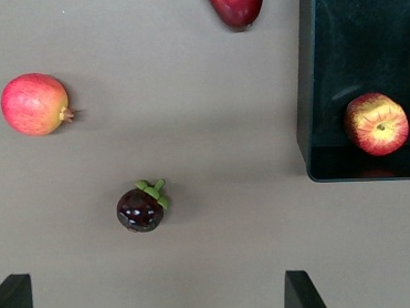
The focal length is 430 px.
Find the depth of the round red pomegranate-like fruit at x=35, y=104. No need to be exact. Maybe 49 cm.
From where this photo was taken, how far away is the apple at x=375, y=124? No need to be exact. Roughly 51 cm.
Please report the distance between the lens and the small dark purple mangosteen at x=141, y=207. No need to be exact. Approximately 54 cm.
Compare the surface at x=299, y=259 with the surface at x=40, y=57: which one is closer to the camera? The surface at x=40, y=57 is nearer.
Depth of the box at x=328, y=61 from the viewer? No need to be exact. That's 55 cm.
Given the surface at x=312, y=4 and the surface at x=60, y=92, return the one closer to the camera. The surface at x=312, y=4 is nearer.
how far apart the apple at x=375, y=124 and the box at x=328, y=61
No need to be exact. Around 10 cm.
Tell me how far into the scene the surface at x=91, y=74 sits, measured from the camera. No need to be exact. The depth is 54 cm.
